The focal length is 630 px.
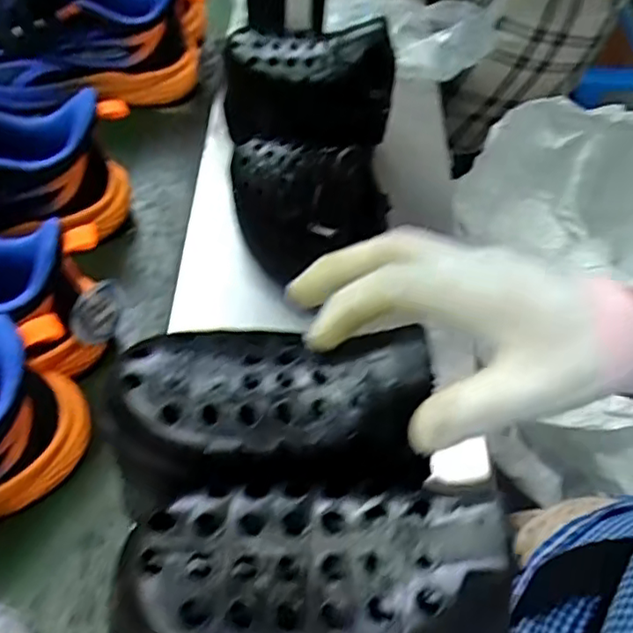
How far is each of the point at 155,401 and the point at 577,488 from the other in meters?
0.572

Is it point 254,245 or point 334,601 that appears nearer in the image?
point 334,601

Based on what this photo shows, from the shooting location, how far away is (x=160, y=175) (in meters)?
0.641

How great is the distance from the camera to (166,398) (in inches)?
10.55

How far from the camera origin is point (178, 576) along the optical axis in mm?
229

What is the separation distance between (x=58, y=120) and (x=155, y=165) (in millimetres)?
147

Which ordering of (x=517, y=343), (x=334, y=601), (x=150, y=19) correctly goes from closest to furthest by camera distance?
(x=334, y=601)
(x=517, y=343)
(x=150, y=19)

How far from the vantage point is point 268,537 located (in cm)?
23.5

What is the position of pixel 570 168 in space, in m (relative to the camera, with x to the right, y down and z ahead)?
(0.378, -0.220, 0.942)

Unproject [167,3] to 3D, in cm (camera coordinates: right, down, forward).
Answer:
(-15.1, -31.7, 64.4)

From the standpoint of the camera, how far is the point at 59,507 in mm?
445

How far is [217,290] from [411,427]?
0.389m

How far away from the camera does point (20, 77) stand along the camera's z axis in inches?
26.24

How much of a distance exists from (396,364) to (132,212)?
42.0 centimetres

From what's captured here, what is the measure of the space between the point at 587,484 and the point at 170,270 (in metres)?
0.497

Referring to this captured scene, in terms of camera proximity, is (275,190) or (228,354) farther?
(275,190)

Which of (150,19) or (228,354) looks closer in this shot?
(228,354)

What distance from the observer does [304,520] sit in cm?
23.9

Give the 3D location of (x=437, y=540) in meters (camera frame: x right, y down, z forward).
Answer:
(0.043, 0.079, 0.222)

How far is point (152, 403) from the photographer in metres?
0.267

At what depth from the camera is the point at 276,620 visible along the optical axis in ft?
0.732

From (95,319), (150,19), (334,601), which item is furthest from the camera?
(150,19)

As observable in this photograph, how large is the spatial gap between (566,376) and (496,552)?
0.264ft
